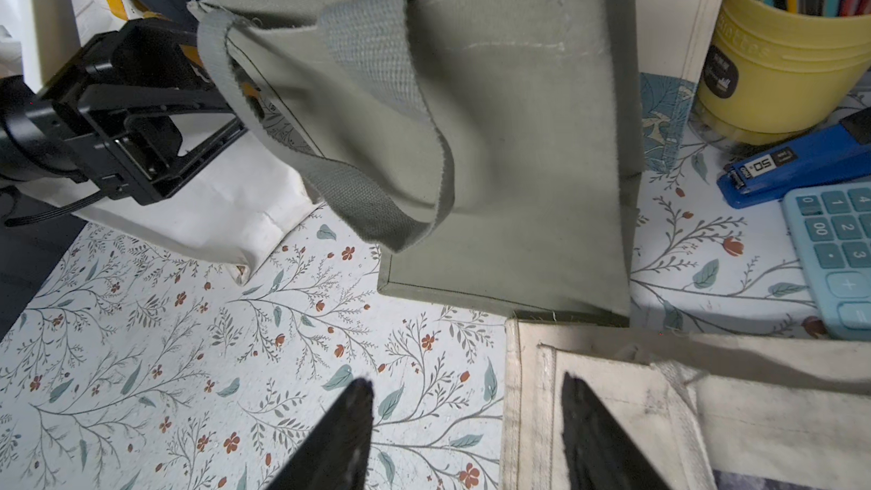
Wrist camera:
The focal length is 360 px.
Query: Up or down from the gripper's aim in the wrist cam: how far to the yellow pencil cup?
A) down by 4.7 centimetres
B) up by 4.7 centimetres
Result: B
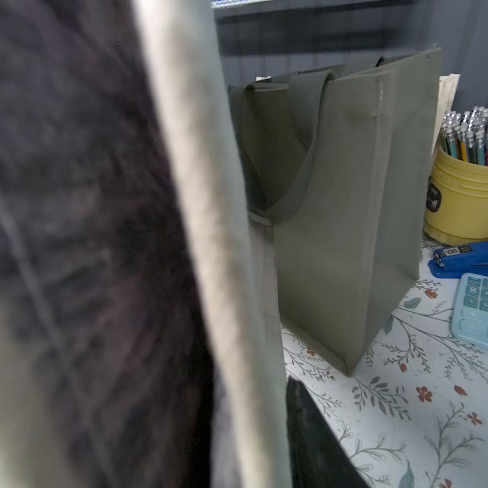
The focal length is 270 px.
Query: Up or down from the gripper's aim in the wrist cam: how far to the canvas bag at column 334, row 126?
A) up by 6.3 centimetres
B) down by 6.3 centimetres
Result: A
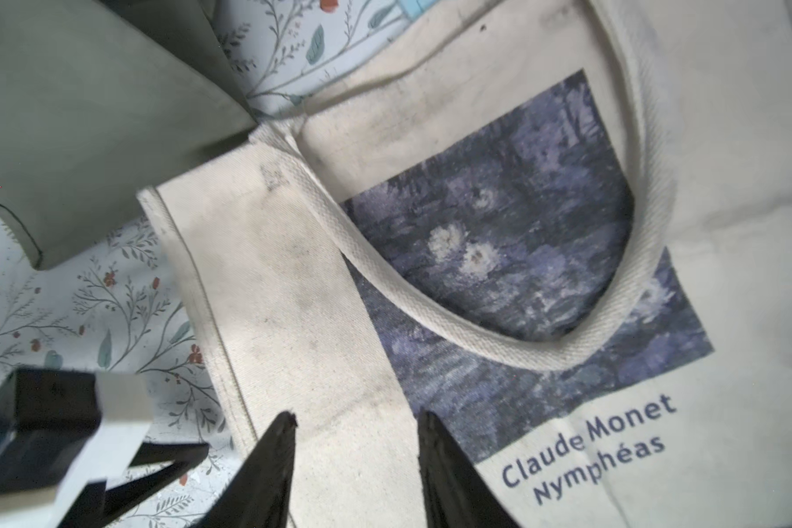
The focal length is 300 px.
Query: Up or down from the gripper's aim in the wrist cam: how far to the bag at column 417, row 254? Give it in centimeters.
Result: Up by 0.9 centimetres.
